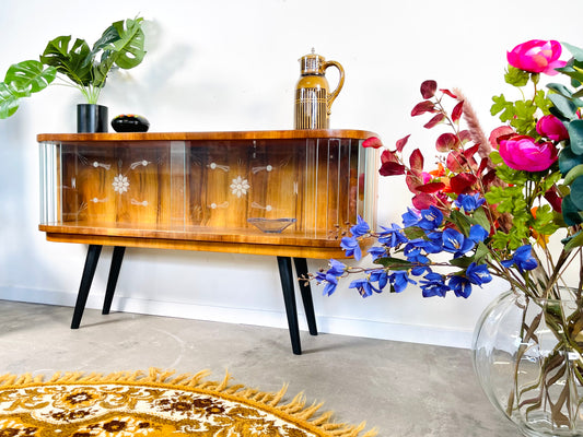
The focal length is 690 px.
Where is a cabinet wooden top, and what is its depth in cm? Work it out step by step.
Position in the image: (217, 136)
Edges: (39, 139), (374, 136)
Size in the image = √((374 - 39)² + (139 - 136)²) = 335 px
Real size ≈ 115.1 cm
Depth = focal length · real size / size in the image = 690 · 115.1 / 335 = 237.1 cm
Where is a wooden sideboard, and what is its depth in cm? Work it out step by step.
Position in the image: (208, 196)
Edges: (41, 196), (375, 199)
Size in the image = √((375 - 41)² + (199 - 196)²) = 334 px
Real size ≈ 119.6 cm
Depth = focal length · real size / size in the image = 690 · 119.6 / 334 = 247.1 cm
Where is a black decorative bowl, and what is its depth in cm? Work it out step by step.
Position in the image: (130, 123)
Edges: (112, 122), (149, 125)
Size in the image = √((149 - 112)² + (125 - 122)²) = 37 px
Real size ≈ 14.0 cm
Depth = focal length · real size / size in the image = 690 · 14.0 / 37 = 261.1 cm
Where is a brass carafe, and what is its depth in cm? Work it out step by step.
Position in the image: (315, 93)
Edges: (310, 128), (319, 55)
Size in the image = √((319 - 310)² + (128 - 55)²) = 74 px
Real size ≈ 25.4 cm
Depth = focal length · real size / size in the image = 690 · 25.4 / 74 = 236.8 cm
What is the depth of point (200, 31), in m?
2.733
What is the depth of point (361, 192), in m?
2.326
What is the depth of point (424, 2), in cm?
247.0
